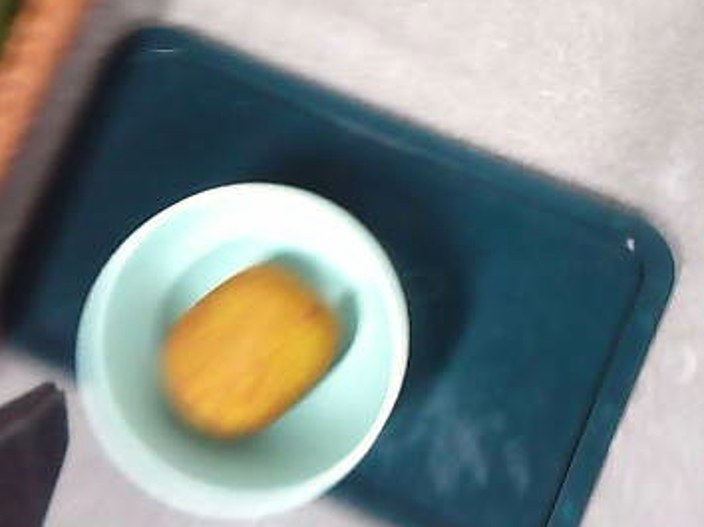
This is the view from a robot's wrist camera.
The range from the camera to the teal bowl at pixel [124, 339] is 14 inches.
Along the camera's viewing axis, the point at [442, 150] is 15 inches out.
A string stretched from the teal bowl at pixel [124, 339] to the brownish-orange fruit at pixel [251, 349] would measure 2 inches.
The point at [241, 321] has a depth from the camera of 14 inches.
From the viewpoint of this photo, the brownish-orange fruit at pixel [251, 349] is 14 inches away.
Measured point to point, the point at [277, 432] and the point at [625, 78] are 8 inches apart.
